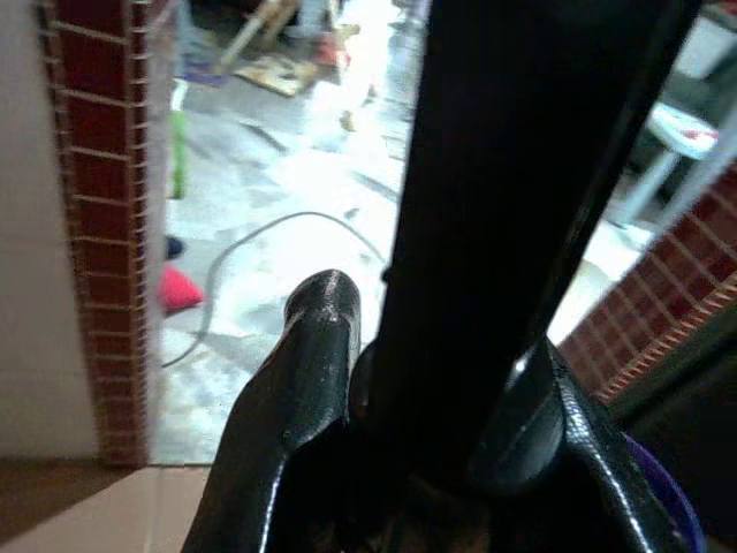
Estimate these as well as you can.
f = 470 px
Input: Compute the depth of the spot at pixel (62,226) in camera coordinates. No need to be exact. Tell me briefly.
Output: Approximately 18in.
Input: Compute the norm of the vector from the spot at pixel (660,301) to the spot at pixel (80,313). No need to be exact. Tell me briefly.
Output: Estimated: 37in.
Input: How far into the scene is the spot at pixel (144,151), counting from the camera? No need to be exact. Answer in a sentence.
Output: The depth is 17in.
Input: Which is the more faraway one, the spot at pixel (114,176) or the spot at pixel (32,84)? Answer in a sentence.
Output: I'd go with the spot at pixel (114,176).
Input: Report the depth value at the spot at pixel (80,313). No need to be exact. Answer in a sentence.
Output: It's 22in away.
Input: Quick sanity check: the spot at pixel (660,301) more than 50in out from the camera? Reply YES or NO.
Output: NO
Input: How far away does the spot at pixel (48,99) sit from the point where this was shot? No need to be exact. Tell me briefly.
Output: 15in.
